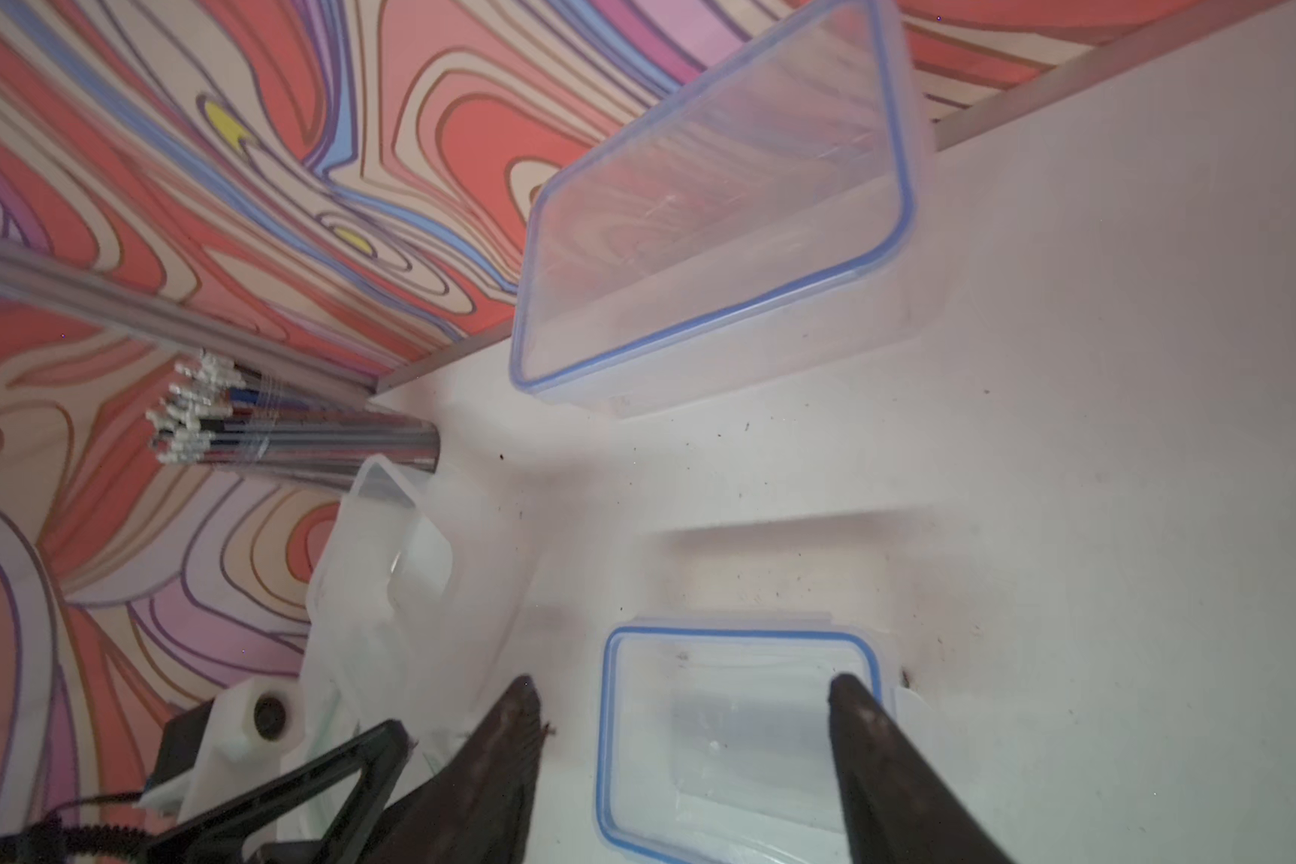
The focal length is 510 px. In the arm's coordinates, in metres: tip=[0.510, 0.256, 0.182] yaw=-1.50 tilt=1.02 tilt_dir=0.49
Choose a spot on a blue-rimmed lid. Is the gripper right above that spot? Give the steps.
Blue-rimmed lid: pixel (717, 788)
Going straight down, the gripper lands at: (894, 685)
Offset right in the picture ≈ -0.093 m
Offset up in the picture ≈ -0.046 m
Picture right, in the arm's axes = (cos(yaw), sin(yaw)) = (cos(-1.50), sin(-1.50)) = (0.071, -0.997)
Picture up, in the arm's axes = (-sin(yaw), cos(yaw)) = (0.997, 0.071)
Move = offset right × picture right + offset up × picture up = -0.093 × (0.071, -0.997) + (-0.046) × (0.997, 0.071) = (-0.052, 0.089) m
Goal = tip + move = (0.510, 0.256) + (-0.052, 0.089) = (0.458, 0.345) m
Length of the move = √((-0.052)² + 0.089²) = 0.103 m
Lined up (within 0.02 m)? 0.103 ≥ 0.02, so no
